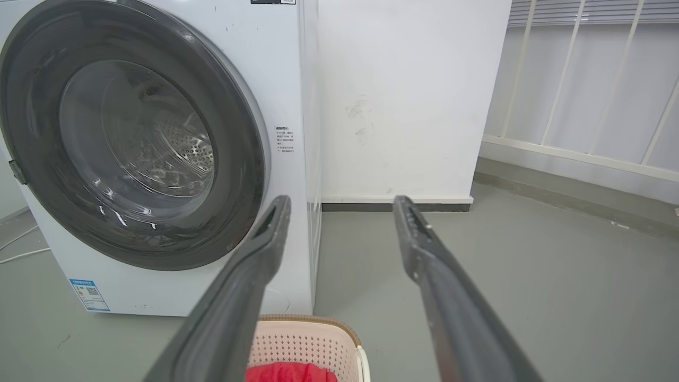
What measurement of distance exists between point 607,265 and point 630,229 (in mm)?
362

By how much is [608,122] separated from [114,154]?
1857 mm

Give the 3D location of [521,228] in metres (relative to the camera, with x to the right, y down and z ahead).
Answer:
(0.784, 0.174, 1.106)

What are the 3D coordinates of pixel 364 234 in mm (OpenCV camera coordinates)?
(108, 193, 1089)

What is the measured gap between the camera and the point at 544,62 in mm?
1279

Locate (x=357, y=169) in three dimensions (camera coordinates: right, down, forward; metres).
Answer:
(0.088, -0.087, 1.210)

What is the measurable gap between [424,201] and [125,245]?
1110 millimetres

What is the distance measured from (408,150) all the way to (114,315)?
1.164 metres

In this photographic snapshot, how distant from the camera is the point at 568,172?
1.382 m

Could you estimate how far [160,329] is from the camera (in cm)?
68.8

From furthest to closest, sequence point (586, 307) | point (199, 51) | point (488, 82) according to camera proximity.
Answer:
point (488, 82) → point (586, 307) → point (199, 51)

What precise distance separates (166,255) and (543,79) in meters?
1.743

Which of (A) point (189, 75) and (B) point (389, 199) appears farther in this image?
(B) point (389, 199)

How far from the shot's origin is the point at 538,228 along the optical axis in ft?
3.592

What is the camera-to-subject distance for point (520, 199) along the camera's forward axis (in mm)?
1356

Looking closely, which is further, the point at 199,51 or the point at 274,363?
the point at 274,363

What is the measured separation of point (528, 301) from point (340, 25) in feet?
3.638

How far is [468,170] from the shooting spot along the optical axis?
1.168 meters

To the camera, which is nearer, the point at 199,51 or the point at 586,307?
the point at 199,51

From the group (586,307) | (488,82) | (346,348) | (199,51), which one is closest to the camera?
(199,51)

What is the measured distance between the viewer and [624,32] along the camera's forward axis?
102.2 centimetres

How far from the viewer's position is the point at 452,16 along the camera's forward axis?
3.019 ft

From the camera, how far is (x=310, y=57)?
0.561m
